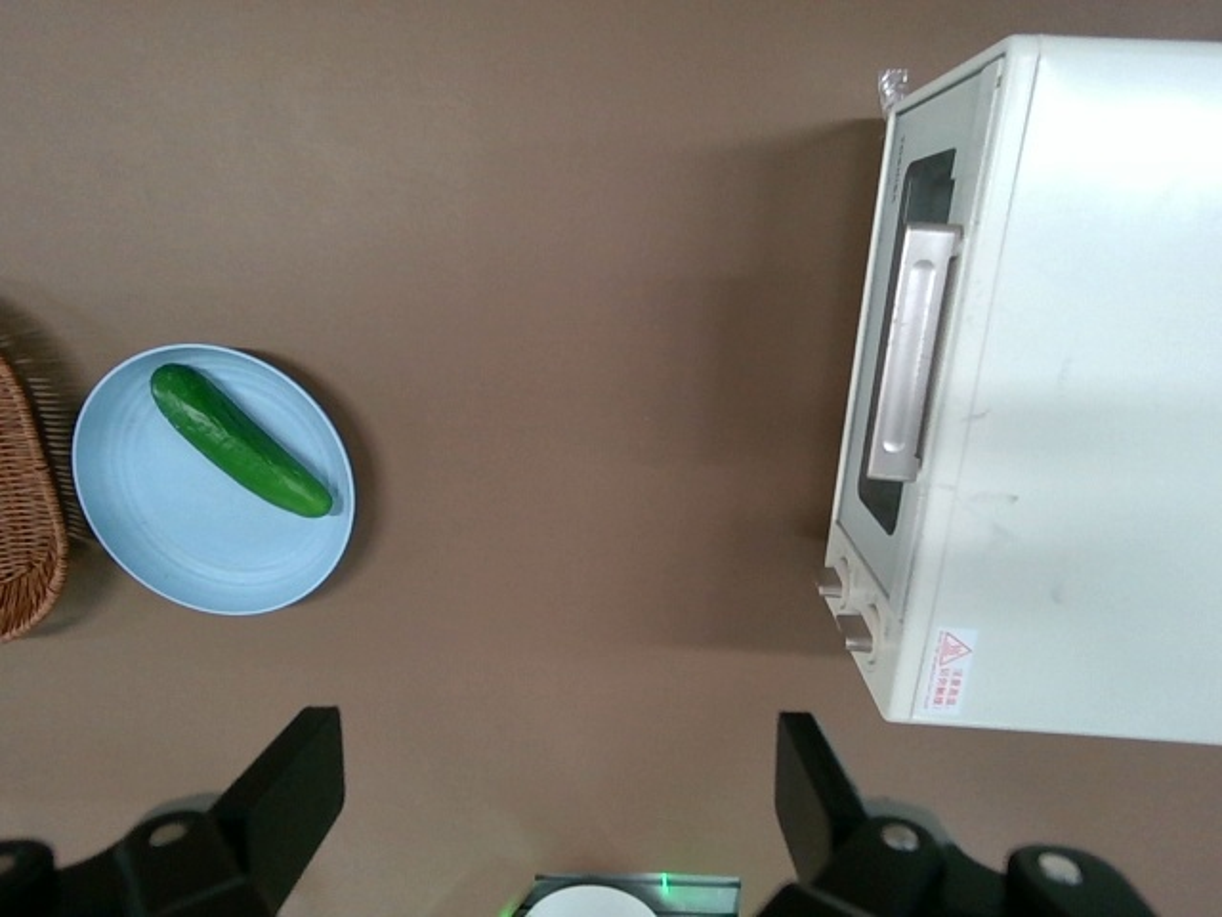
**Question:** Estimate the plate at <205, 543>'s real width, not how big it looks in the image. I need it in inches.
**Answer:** The estimated width of the plate at <205, 543> is 8.8 in.

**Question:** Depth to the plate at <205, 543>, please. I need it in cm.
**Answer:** The range from the camera to the plate at <205, 543> is 61.5 cm.

